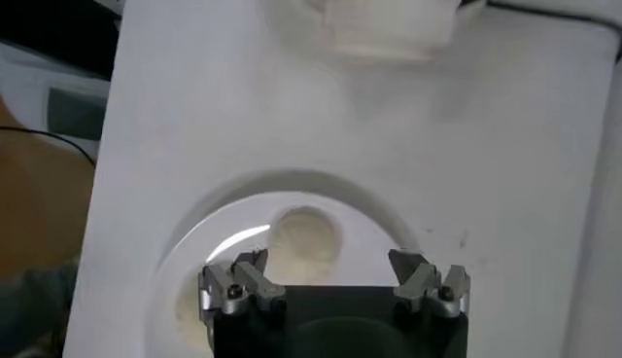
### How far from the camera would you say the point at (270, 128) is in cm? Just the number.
37.6

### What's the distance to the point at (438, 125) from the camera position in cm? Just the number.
38.4

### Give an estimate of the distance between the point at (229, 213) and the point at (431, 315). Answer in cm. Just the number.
25.2

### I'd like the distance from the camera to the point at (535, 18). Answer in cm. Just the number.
38.7

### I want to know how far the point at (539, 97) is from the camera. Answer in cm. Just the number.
38.9

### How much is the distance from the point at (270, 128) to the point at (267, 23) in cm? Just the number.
12.3

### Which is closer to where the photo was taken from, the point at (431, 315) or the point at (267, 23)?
point at (431, 315)

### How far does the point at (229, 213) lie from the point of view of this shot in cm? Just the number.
35.0

